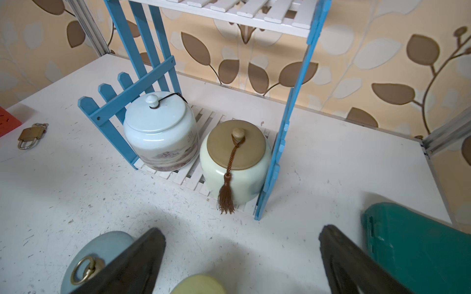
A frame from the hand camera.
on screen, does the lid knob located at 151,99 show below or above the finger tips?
Above

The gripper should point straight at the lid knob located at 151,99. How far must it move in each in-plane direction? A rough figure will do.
Left: 15 centimetres, then up: 3 centimetres

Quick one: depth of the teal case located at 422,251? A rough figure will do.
26 centimetres

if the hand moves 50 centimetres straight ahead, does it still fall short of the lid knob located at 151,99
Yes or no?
No

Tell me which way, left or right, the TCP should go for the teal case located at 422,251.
Right

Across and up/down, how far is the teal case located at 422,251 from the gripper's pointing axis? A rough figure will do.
Right: 29 centimetres, then down: 17 centimetres

